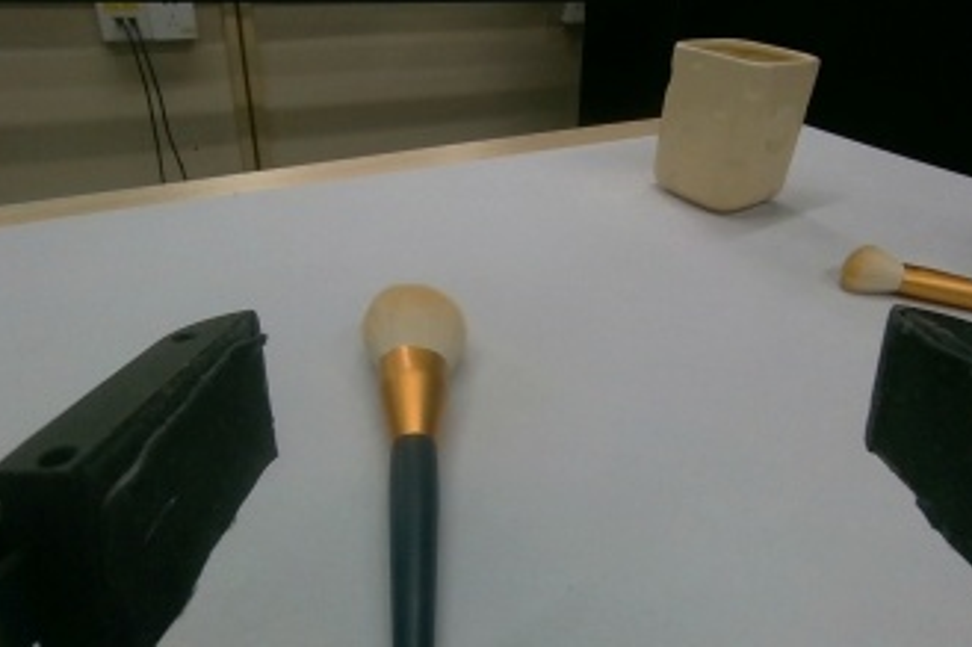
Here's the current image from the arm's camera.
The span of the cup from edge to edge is 4 in.
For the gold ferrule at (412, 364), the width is 1 in.
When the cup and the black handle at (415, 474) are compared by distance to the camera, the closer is the black handle.
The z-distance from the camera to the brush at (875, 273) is 15 in.
